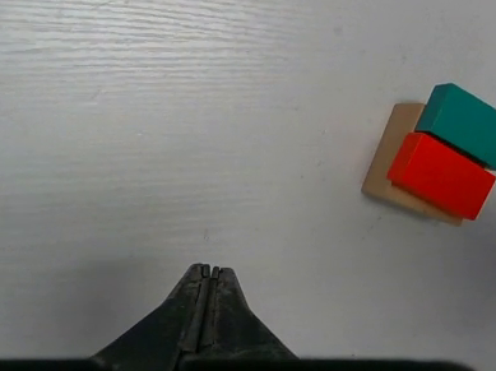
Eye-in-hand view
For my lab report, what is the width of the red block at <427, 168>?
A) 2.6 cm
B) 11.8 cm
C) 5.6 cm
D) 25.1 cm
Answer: A) 2.6 cm
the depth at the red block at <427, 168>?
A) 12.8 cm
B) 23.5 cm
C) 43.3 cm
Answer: B) 23.5 cm
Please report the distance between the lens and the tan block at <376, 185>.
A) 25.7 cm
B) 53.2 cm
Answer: A) 25.7 cm
